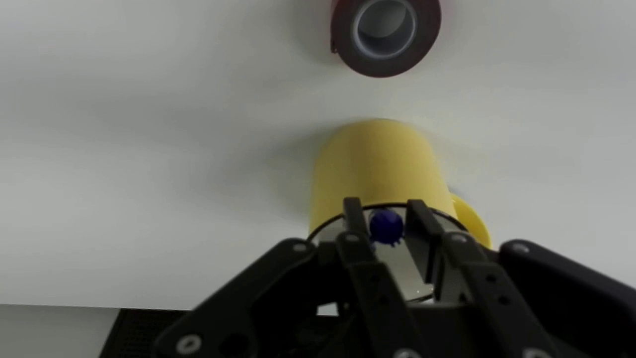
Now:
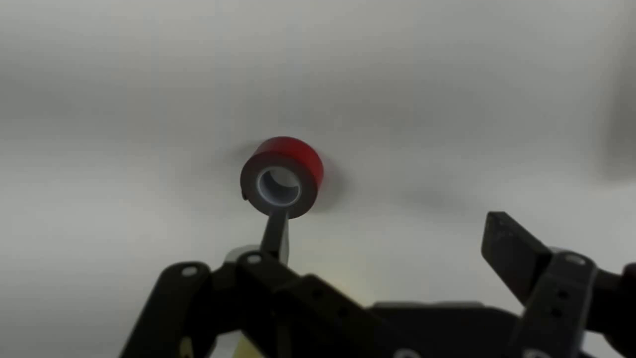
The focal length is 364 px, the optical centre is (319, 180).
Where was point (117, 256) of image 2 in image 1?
[135, 155]
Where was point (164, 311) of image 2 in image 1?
on the gripper
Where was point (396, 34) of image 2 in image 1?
out of view
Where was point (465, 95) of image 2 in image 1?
out of view
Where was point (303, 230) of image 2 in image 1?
[386, 98]
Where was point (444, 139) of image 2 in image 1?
out of view
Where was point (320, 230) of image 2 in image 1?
[408, 96]
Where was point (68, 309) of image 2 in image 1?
[75, 227]
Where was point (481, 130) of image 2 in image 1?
out of view
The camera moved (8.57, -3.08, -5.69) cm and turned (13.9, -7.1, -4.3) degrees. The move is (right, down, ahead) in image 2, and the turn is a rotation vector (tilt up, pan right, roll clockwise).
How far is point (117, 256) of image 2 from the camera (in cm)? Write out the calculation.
In image 1: (135, 155)
Lens distortion: small
Corrected for the turn = (135, 155) rotated by (-13.9, 7.1, 4.3) degrees = (186, 231)
Shift in x = 186 - 117 = 69 px
Pixels from centre = 186 - 319 = -133 px
Depth = (focal length * move right - pixels from centre * move ahead) / shift = (364 * 8.57 - (-133) * (-5.69)) / 69 = (3119.48 - 756.77) / 69 = 2362.71 / 69 = 34.2 cm
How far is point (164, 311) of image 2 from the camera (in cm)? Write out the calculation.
In image 1: it moves with the camera, so can't triangulate
Depth ~ 9.1 cm
